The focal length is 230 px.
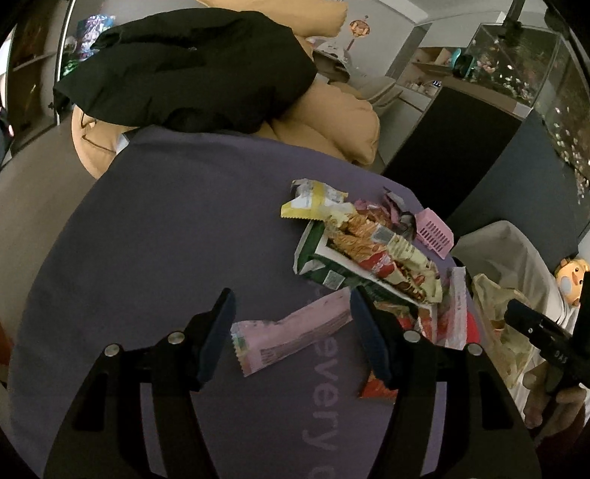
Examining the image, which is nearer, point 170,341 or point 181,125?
point 170,341

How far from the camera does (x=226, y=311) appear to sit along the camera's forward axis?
10.0 cm

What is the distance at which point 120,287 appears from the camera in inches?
5.23

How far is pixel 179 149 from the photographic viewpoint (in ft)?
0.873

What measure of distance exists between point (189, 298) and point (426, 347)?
151 mm

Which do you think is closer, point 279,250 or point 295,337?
point 295,337

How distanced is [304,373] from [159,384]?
11.8cm

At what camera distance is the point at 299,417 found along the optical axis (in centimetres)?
12.0

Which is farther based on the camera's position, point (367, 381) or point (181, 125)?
point (181, 125)

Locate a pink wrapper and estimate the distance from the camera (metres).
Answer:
[294,335], 0.148 metres

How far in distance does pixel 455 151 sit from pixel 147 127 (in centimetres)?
71.9

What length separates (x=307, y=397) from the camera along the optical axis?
13.3 centimetres

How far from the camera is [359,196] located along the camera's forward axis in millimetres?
347

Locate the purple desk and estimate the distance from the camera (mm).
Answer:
[150, 230], 177 mm

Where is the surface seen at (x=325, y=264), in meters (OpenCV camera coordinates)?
(0.025, 0.021, 0.188)

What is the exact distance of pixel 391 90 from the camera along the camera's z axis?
1857 millimetres

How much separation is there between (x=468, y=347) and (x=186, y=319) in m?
0.162

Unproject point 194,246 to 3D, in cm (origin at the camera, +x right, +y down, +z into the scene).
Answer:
(-8.6, 0.6, 18.5)

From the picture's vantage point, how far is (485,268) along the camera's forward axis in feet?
1.489
